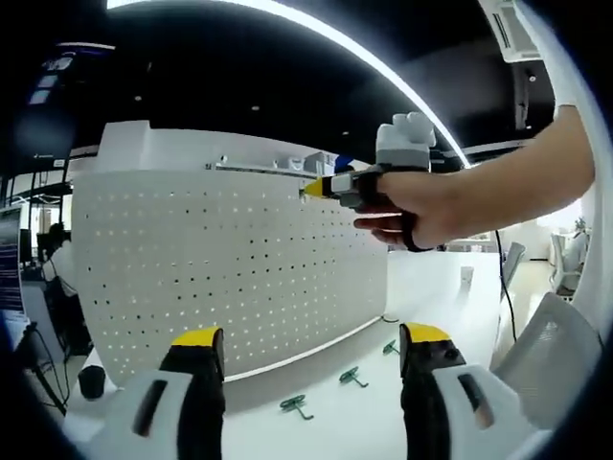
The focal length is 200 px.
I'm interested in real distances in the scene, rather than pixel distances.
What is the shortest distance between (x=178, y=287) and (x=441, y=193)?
0.353 m

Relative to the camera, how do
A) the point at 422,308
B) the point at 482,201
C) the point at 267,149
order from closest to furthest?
1. the point at 482,201
2. the point at 422,308
3. the point at 267,149

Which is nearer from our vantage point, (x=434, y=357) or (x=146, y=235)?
(x=434, y=357)

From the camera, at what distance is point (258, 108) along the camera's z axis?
2.303 metres

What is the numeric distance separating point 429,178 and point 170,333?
1.321 feet

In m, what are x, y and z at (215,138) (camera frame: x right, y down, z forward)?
(-1.349, -1.382, 2.464)

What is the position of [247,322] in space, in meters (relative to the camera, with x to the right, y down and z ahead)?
(-0.107, 0.152, 0.315)

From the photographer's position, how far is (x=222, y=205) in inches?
11.58

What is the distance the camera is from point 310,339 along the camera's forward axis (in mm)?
396

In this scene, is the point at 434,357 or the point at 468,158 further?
the point at 468,158

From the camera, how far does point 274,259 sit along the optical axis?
0.349m

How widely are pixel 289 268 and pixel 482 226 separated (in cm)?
31.0

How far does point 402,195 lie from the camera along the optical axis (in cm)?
19.1

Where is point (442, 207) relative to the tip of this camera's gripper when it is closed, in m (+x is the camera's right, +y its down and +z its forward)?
(0.127, -0.076, 0.036)

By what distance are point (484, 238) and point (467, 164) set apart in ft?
7.940

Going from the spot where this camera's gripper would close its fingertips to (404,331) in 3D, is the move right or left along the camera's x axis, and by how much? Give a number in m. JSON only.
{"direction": "right", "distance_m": 0.056}

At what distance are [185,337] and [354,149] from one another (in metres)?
4.111

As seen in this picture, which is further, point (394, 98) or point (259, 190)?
point (394, 98)

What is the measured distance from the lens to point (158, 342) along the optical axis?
0.718 feet

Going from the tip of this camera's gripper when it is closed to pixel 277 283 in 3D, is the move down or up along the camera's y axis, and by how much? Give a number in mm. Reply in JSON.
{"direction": "down", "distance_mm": 36}

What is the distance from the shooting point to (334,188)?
0.251m

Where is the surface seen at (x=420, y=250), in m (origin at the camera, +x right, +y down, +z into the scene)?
(0.134, 0.019, 0.218)

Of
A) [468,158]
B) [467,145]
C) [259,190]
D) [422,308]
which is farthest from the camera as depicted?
[468,158]

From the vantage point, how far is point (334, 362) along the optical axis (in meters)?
0.354

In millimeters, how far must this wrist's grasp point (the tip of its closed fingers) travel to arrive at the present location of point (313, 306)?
292

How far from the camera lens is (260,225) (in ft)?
1.092

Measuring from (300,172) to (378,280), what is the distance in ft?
8.246
